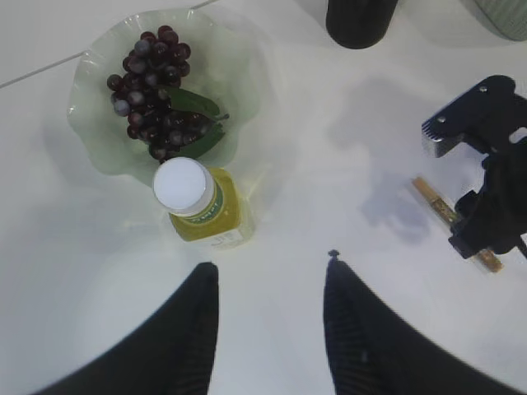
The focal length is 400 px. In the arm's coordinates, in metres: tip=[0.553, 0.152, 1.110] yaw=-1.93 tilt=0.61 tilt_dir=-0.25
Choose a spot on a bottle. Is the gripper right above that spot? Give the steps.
Bottle: pixel (202, 206)
Spot straight below the gripper: (288, 284)
Offset right in the image ≈ -0.060 m
Offset up in the image ≈ 0.054 m
Image right, in the arm's axes = (cos(yaw), sin(yaw)) = (cos(-1.93), sin(-1.93)) = (-0.352, -0.936)
Image up, in the arm's axes = (-sin(yaw), cos(yaw)) = (0.936, -0.352)
Move = offset right × image right + offset up × image up = -0.060 × (-0.352, -0.936) + 0.054 × (0.936, -0.352) = (0.072, 0.037) m
Goal = tip + move = (0.553, 0.152) + (0.072, 0.037) = (0.625, 0.189) m
Length of the move = √(0.072² + 0.037²) = 0.081 m
Lined up (within 0.02 m)? 0.081 ≥ 0.02, so no
